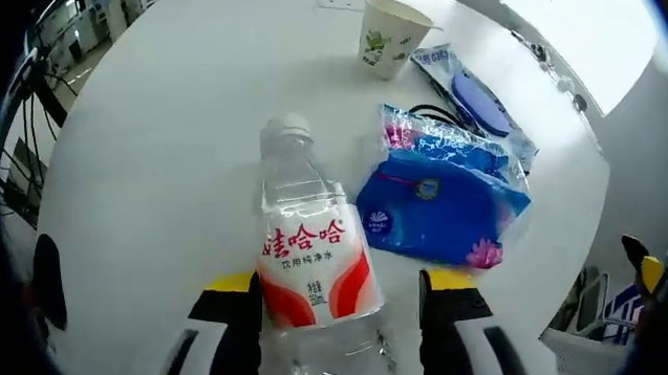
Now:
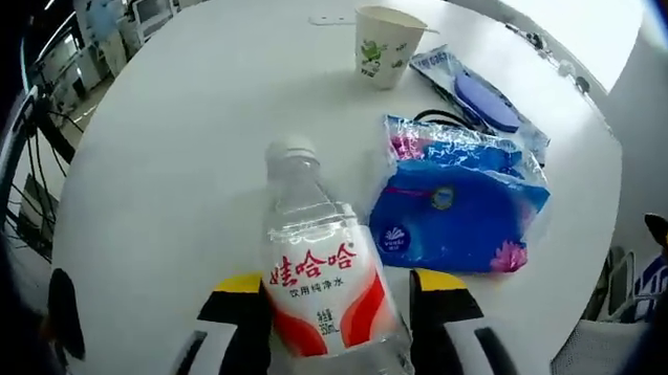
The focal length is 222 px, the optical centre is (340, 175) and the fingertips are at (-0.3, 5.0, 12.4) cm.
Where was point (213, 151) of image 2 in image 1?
[209, 124]
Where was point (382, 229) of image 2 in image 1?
[367, 211]
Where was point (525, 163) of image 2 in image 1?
[511, 168]
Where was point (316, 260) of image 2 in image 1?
[308, 234]
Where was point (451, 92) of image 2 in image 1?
[448, 90]
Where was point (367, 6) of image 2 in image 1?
out of view
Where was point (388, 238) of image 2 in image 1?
[372, 220]
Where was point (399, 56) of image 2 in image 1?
[401, 49]
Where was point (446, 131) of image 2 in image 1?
[438, 126]
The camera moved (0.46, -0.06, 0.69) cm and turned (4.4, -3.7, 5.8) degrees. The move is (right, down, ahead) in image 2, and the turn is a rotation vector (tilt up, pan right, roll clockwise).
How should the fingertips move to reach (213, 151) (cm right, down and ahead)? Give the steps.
In image 1: (209, 124)
Lens distortion: too large to triangulate
Depth ≈ 17.0 cm
Right of the camera ≈ -11.1 cm
Down from the camera ≈ -2.1 cm
Offset = (right, down, depth) − fingertips = (-11.1, -2.1, 17.0) − (-0.3, 5.0, 12.4) = (-10.8, -7.1, 4.6) cm
Between the fingers? no
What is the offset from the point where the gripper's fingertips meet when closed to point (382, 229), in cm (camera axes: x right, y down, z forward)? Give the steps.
In image 1: (367, 211)
Lens distortion: small
Corrected for the turn = (367, 211) rotated by (-4.4, 3.7, -5.8) degrees = (387, 225)
Disparity in x = 387 − 382 = 5 px, too small to triangulate
Depth ≈ 13.5 cm
Right of the camera ≈ 2.7 cm
Down from the camera ≈ 3.4 cm
Offset = (right, down, depth) − fingertips = (2.7, 3.4, 13.5) − (-0.3, 5.0, 12.4) = (3.0, -1.6, 1.1) cm
Between the fingers? maybe
